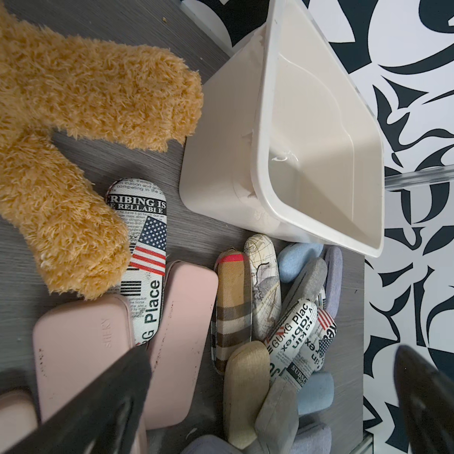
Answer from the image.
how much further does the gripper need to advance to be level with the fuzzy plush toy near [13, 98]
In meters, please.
Approx. 0.120 m.

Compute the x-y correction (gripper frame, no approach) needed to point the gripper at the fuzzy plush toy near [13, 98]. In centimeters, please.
The gripper should go 16.7 cm to the left and 7.9 cm up.

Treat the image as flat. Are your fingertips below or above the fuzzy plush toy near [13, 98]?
The fingertips appear below the fuzzy plush toy near [13, 98] in the image.

